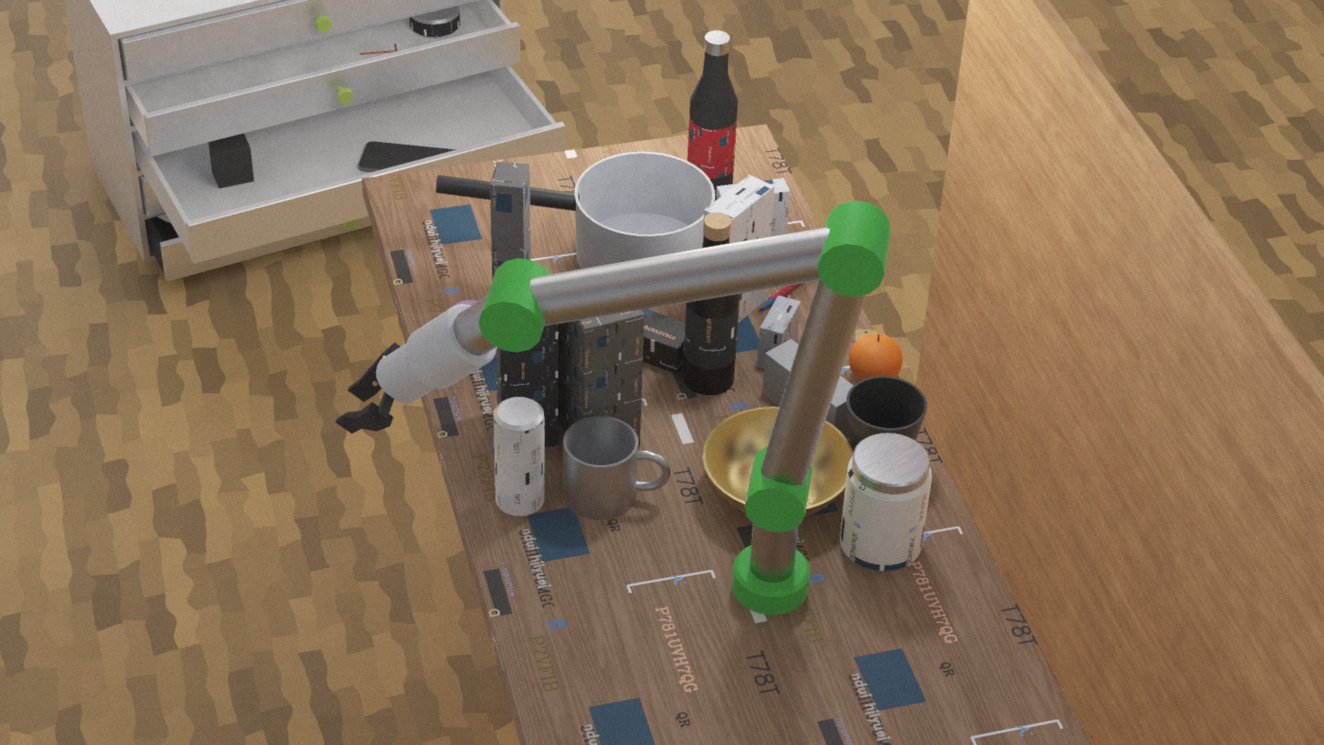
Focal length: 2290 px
farthest of the jar near (885, 502) and the pot near (622, 206) = The pot
the box near (778, 326) z distance from camera = 265 cm
distance the pot near (622, 206) to the bottle near (711, 327) = 36 cm
the bottle near (711, 327)/pixel (916, 129) farther from lens = Pixel (916, 129)
lens-to-pixel (1287, 519) distance = 238 cm
pixel (1029, 395) camera range = 303 cm
depth of pixel (766, 339) = 265 cm
